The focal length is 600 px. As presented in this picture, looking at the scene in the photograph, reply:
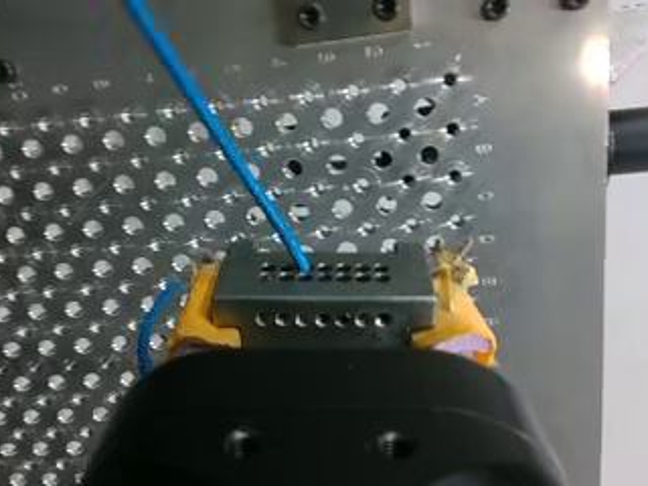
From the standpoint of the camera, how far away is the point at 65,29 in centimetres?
26.5

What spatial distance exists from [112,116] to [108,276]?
7.8 cm

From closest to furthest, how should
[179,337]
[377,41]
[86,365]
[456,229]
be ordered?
1. [179,337]
2. [377,41]
3. [456,229]
4. [86,365]

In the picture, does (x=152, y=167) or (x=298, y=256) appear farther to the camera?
(x=152, y=167)

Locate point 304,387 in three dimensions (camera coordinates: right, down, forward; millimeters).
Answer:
(-3, 20, 82)

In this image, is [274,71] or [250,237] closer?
[274,71]

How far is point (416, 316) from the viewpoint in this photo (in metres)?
0.117

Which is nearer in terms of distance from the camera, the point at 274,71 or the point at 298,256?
the point at 298,256

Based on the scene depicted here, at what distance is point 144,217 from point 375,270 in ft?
0.618

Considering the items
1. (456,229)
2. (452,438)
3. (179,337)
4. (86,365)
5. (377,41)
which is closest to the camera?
(452,438)

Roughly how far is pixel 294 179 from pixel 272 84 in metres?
0.042

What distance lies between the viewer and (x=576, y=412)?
293 millimetres

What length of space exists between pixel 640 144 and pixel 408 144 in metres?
0.110

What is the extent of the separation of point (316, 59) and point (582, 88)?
0.359 feet

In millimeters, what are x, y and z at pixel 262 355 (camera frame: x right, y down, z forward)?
(-9, 16, 88)

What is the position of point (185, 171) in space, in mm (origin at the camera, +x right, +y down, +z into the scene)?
(-64, -33, 279)

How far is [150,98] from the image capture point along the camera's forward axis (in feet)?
0.886

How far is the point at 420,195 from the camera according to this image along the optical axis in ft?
0.886

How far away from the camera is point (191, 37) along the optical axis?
26.0 cm

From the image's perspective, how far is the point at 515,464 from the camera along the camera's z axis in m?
0.071

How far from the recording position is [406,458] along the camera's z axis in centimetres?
7.2

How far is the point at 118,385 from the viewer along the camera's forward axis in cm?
31.8

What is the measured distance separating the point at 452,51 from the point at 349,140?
0.056m
